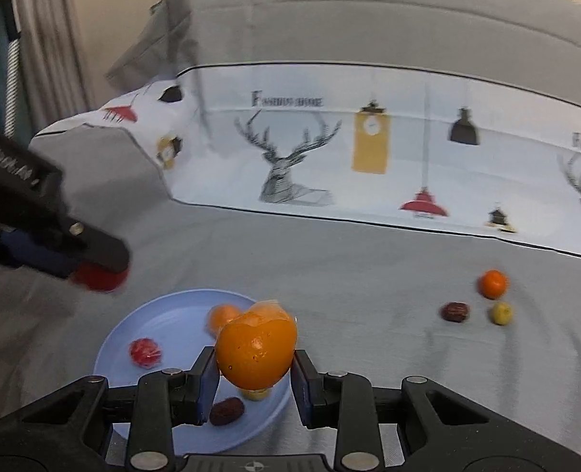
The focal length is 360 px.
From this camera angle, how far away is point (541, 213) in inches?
20.44

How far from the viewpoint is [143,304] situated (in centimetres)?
36.6

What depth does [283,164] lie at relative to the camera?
63.5 centimetres

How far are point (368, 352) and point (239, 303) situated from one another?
0.478 feet

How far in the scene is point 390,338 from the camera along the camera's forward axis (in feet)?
1.166

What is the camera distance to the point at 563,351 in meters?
0.313

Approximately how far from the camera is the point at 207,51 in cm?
60.8

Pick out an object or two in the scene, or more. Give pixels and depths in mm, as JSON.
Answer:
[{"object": "date", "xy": [455, 311], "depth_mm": 368}, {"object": "orange fruit", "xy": [256, 350], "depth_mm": 117}, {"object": "greenish fruit", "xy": [502, 313], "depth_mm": 356}]

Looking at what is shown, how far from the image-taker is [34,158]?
3.79 inches

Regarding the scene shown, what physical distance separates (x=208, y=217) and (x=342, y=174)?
0.238 metres

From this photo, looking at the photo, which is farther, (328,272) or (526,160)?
(526,160)

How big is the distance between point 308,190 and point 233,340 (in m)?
0.501

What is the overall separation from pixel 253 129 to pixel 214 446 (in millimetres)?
542

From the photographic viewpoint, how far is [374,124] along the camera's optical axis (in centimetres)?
59.5

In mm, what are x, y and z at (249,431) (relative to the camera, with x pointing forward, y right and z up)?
(261, -31, -159)

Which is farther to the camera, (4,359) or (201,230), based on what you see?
(201,230)

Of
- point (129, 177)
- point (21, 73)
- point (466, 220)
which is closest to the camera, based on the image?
point (129, 177)

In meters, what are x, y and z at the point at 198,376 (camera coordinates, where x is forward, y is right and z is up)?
(0.098, -0.027, -0.042)
